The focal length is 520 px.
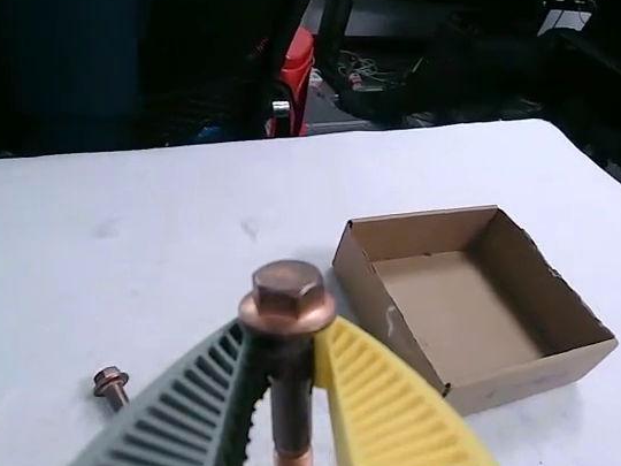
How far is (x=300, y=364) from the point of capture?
4.57 inches

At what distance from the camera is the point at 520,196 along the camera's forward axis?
57.6 cm

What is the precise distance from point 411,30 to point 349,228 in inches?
80.96

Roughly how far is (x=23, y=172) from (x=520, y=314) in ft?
1.41

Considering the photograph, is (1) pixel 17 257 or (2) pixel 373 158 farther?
(2) pixel 373 158

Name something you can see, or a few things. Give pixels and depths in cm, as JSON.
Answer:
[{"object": "copper-coloured hex-head bolt", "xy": [282, 300], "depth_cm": 11.3}]

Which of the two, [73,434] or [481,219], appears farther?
[481,219]

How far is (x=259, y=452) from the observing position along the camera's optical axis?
30.2 cm

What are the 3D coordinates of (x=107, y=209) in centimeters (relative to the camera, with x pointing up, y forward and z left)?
(1.8, 42.3, 16.4)

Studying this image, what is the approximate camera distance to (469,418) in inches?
13.71

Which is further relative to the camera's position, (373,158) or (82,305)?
(373,158)

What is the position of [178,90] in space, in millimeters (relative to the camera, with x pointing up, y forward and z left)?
(179, 659, 165)

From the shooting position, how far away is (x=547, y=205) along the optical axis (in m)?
0.57

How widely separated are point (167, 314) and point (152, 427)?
285 millimetres

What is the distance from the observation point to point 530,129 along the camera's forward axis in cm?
70.8

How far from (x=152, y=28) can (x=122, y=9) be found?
0.411ft

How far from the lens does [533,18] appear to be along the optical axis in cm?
170.5

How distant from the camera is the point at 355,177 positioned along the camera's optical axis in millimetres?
533
